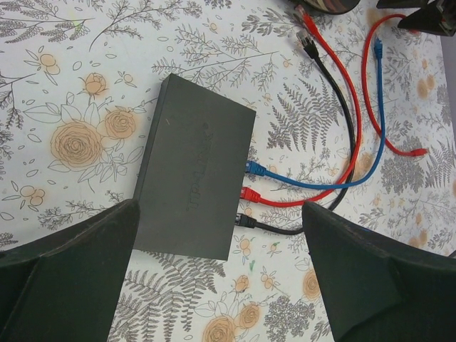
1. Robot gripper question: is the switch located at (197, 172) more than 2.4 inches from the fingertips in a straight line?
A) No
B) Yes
B
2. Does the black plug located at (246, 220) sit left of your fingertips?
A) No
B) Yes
A
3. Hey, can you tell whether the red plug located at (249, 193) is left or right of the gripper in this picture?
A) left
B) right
B
